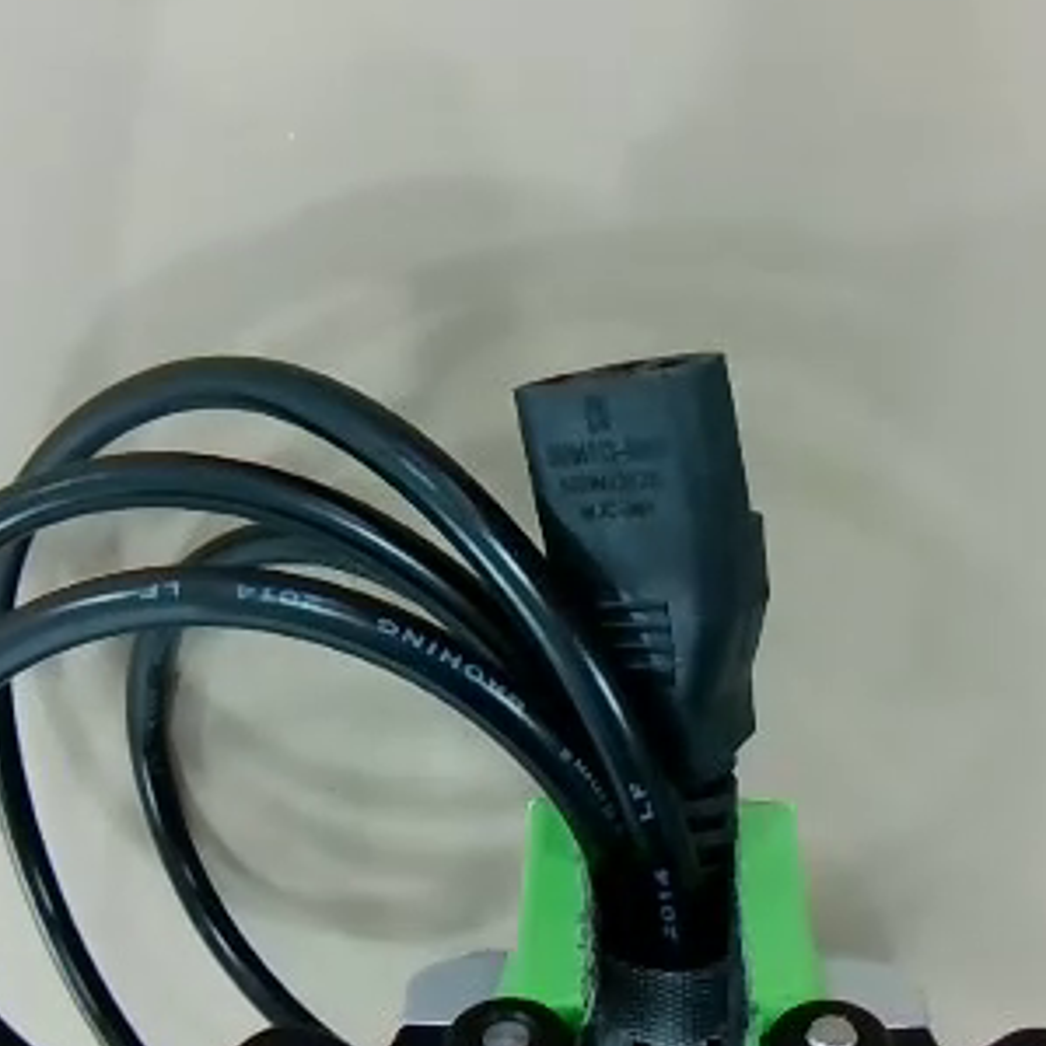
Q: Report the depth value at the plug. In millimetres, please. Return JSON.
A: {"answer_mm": 126}
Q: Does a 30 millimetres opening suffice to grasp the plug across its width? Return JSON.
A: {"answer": true}
